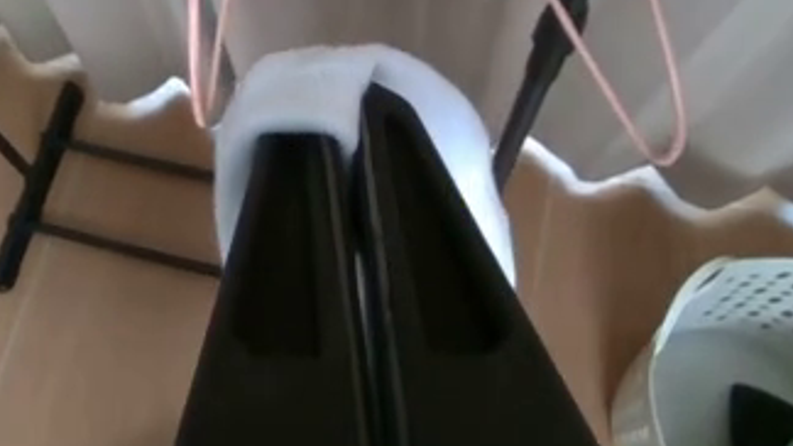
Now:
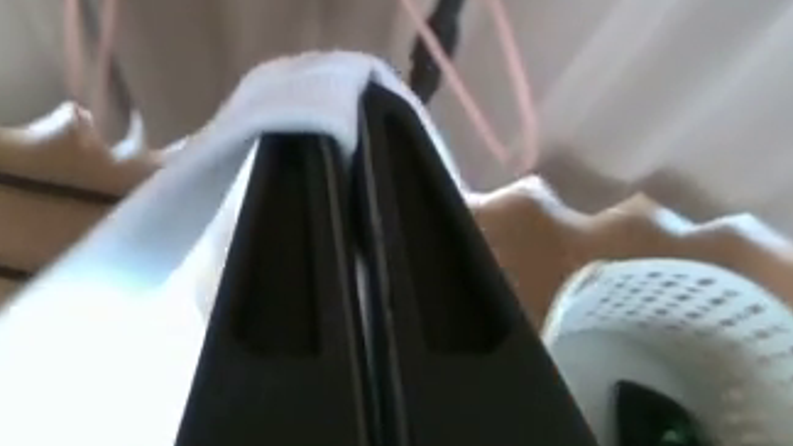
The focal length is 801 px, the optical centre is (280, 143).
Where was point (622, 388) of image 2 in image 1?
[738, 393]
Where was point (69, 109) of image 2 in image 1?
[174, 85]
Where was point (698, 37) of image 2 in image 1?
out of view
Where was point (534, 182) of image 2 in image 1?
[650, 172]
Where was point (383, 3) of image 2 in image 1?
out of view
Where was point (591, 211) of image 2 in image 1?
[710, 205]
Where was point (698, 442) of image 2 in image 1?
out of view
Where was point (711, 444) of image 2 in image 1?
out of view
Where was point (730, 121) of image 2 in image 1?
out of view
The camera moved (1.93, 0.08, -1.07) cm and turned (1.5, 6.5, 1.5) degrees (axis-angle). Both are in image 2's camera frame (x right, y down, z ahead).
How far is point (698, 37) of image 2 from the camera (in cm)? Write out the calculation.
In image 1: out of view, so can't triangulate
Depth ~ 91.1 cm
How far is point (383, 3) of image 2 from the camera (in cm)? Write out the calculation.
In image 1: out of view, so can't triangulate
Depth ~ 96.9 cm
